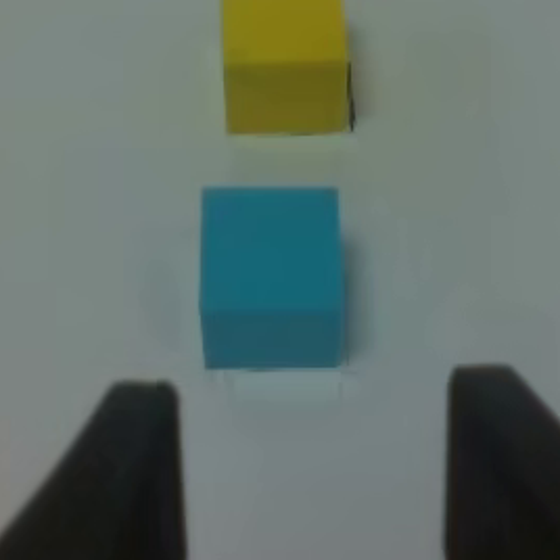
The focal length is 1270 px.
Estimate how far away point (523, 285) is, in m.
0.407
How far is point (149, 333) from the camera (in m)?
0.396
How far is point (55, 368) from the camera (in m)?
0.390
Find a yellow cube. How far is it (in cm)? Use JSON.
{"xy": [283, 47], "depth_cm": 41.3}
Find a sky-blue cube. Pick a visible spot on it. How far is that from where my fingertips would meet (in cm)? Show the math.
Where the fingertips would meet: pixel (287, 433), depth: about 12.0 cm
Sky-blue cube: pixel (272, 274), depth: about 36.4 cm
Forward = object depth - fingertip depth = 36.4 - 12.0 = 24.4 cm
Right of the fingertips: about 0.1 cm
Down from the fingertips: about 1.5 cm
Total distance = sqrt(forward^2 + right^2 + down^2) = sqrt(24.4^2 + 0.1^2 + 1.5^2) = 24.4 cm
